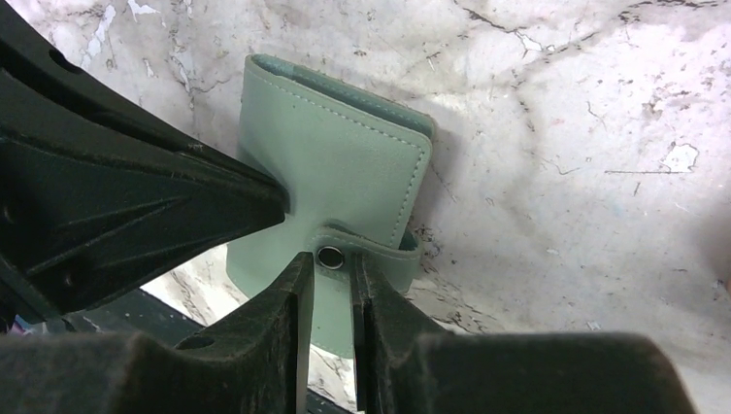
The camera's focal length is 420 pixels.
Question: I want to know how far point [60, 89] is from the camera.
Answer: 114 millimeters

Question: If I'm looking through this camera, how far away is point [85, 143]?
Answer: 105 millimeters

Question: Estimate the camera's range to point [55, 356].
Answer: 32 millimeters

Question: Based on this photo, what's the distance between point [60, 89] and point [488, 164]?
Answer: 128 millimeters

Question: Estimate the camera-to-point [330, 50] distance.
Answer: 147 millimeters

